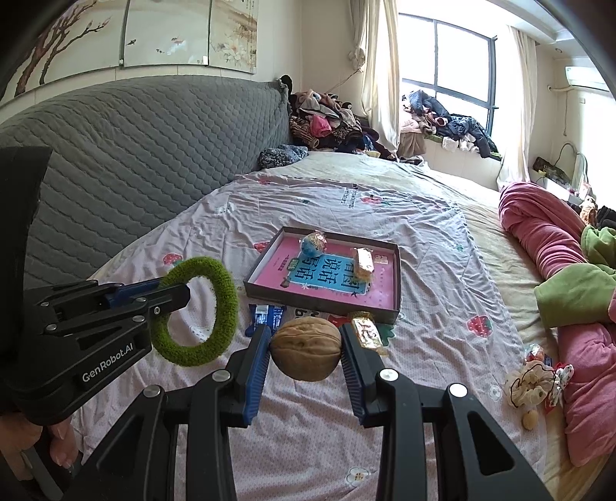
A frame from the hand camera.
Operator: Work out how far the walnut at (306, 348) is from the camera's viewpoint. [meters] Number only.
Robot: 0.101
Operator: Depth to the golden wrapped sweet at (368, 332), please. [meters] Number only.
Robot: 0.364
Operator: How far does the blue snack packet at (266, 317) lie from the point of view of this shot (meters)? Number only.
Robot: 0.404
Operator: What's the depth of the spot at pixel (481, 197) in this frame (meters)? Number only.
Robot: 1.060
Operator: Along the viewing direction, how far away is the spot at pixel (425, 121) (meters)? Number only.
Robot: 2.094
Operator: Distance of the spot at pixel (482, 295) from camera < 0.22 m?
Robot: no
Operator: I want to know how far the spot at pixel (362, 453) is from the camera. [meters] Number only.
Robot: 0.226
